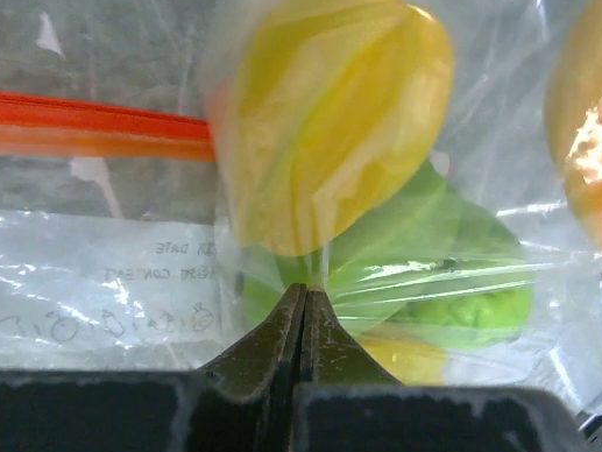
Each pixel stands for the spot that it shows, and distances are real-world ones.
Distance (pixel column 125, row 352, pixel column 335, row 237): 9.5 cm
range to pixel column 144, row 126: 15.9 cm
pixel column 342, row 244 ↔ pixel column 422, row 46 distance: 7.8 cm
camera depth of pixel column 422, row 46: 16.3 cm
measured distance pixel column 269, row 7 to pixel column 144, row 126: 6.2 cm
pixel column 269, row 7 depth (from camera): 16.8 cm
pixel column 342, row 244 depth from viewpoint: 17.6 cm
